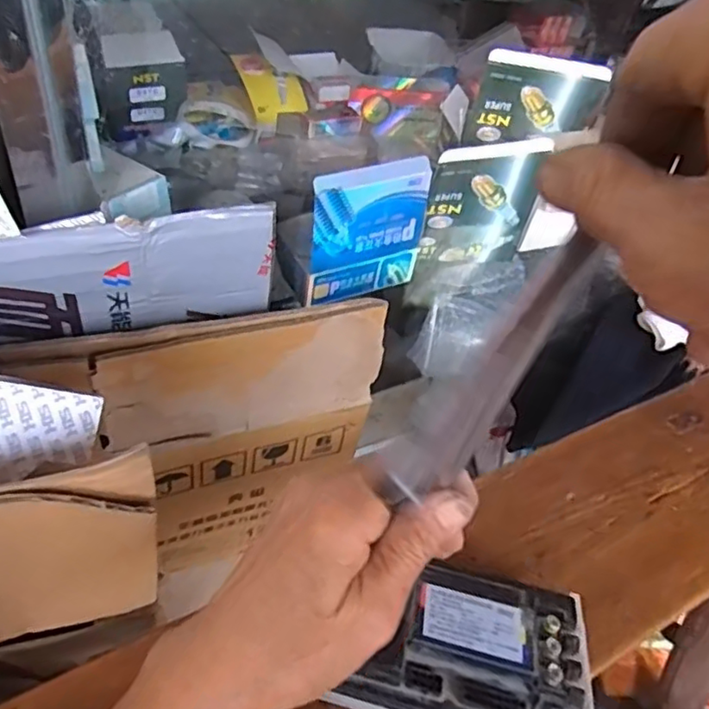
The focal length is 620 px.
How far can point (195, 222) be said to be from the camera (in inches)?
16.28

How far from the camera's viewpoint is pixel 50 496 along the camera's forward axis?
26.1cm

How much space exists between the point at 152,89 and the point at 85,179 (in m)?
0.319

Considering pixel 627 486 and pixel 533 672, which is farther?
pixel 627 486

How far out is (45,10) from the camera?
32.8cm

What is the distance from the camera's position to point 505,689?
0.378 meters

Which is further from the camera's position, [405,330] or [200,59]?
[200,59]

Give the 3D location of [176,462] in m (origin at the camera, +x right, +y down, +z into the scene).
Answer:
(-0.161, 0.092, 0.541)

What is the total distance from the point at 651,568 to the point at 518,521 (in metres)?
0.094

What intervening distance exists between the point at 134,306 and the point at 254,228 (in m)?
0.111

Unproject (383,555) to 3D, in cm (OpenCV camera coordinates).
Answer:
(0.9, 7.6, 25.1)

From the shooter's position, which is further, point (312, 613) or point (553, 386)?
point (553, 386)

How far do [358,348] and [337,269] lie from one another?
0.319 ft

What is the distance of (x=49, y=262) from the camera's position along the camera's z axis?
0.398m

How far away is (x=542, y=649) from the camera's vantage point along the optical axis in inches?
15.23

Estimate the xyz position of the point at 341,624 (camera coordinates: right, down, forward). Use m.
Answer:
(-0.007, 0.096, 0.236)

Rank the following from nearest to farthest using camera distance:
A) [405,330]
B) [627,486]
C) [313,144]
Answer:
[627,486], [313,144], [405,330]

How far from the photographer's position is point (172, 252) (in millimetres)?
426

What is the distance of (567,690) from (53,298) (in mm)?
402

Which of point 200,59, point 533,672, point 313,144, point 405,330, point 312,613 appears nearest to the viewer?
point 312,613

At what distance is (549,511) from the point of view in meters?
0.506

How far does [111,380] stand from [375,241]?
28.5cm

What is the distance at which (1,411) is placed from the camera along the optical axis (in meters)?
0.297
